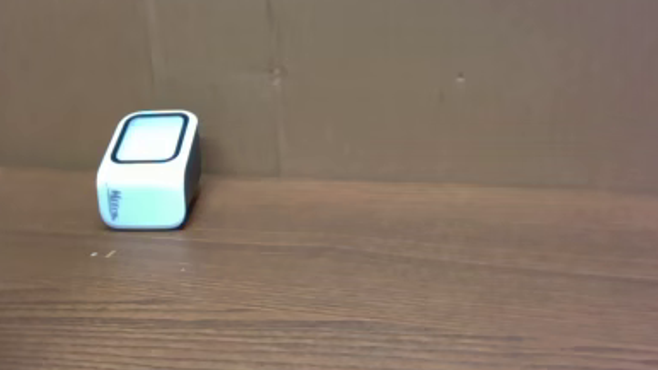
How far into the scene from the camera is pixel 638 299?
0.439m

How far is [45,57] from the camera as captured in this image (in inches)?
25.77

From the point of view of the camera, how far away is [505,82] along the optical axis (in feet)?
1.927

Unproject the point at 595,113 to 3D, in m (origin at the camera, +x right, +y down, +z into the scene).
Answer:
(0.261, -0.071, 0.588)

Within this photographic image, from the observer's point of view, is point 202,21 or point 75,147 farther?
point 75,147

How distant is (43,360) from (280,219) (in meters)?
0.264

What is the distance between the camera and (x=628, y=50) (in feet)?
1.839

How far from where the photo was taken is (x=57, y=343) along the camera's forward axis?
37.9cm

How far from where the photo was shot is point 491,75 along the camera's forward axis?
0.587m

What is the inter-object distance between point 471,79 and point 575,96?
3.94 inches

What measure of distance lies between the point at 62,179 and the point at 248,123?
25.0cm

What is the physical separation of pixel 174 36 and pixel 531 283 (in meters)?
0.445

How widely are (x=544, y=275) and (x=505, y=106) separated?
200mm

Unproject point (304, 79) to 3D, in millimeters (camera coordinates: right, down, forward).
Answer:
(-29, -116, 616)

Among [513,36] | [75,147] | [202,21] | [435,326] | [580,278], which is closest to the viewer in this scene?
[435,326]

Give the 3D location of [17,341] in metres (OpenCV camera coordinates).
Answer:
(-0.230, 0.116, 0.379)

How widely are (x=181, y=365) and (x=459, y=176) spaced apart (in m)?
0.388

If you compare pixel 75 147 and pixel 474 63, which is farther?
pixel 75 147

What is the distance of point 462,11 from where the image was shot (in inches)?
22.27

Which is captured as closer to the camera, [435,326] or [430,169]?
[435,326]

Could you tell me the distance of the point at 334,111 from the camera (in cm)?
62.6

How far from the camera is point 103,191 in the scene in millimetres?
523

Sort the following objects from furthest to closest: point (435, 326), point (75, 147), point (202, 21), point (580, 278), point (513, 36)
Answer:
1. point (75, 147)
2. point (202, 21)
3. point (513, 36)
4. point (580, 278)
5. point (435, 326)
